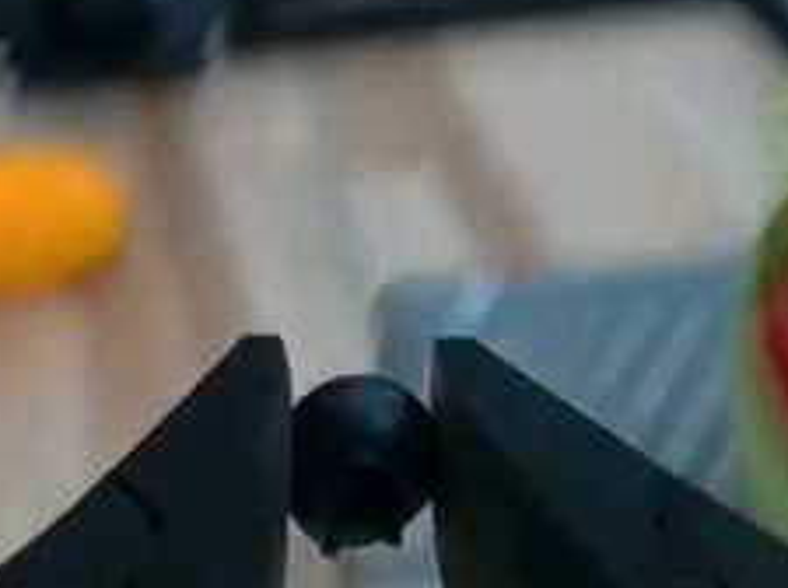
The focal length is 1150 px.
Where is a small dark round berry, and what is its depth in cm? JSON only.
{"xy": [358, 463], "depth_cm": 10.2}
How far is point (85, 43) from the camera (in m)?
0.567
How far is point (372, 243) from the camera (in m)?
0.497
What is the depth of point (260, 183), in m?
0.524
